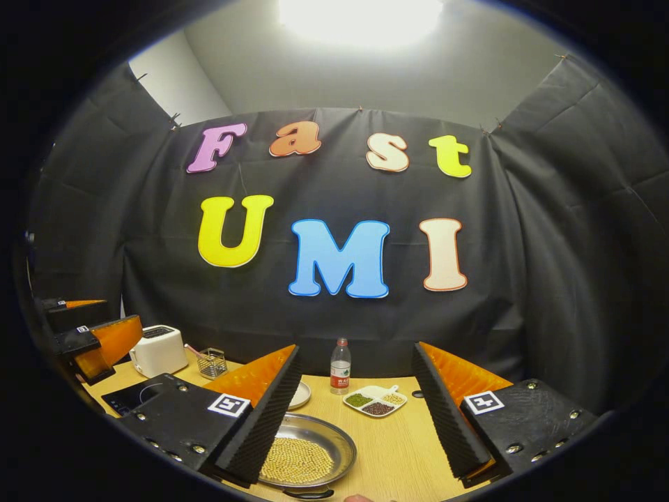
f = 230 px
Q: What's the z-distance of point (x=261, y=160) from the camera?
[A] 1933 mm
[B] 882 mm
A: [B]
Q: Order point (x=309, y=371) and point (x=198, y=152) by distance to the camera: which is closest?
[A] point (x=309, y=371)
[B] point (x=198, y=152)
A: [A]
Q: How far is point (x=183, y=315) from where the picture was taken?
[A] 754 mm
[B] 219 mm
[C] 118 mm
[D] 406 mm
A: [A]
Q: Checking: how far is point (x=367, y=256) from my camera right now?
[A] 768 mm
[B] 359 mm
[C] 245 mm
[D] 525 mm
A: [A]
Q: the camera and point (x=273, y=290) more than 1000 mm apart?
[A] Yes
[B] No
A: [B]
